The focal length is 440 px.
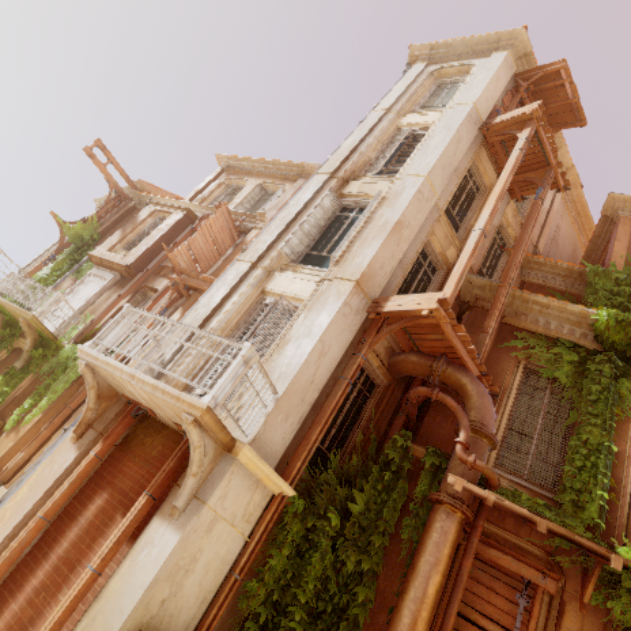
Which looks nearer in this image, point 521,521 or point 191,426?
point 191,426

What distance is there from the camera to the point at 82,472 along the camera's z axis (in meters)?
6.99

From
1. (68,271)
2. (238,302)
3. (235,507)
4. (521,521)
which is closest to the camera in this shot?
(235,507)

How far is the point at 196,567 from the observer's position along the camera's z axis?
6.03 metres

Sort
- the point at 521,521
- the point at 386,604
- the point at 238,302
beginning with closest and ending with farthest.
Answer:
1. the point at 386,604
2. the point at 521,521
3. the point at 238,302

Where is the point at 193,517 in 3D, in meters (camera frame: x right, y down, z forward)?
(-1.69, 2.75, 6.07)

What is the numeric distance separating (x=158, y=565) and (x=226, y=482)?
4.23 ft

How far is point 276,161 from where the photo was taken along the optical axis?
801 inches

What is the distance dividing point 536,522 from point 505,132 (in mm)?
10229

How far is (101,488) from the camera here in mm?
7237

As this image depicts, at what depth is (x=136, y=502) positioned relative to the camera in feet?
20.7

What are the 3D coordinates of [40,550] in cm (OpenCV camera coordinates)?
(-431, 363, 677)

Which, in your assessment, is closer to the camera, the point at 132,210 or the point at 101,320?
the point at 101,320

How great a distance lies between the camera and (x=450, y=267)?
11.8m

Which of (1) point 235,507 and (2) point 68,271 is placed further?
(2) point 68,271

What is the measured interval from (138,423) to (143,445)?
0.53m

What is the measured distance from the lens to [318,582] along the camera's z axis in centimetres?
687

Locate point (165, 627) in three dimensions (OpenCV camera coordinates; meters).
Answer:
(-1.94, 3.96, 5.71)

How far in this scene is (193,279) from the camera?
1535cm

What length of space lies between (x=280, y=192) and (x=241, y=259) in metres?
10.3

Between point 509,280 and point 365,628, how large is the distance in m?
7.38

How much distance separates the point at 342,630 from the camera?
22.5ft

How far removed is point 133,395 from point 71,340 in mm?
9888
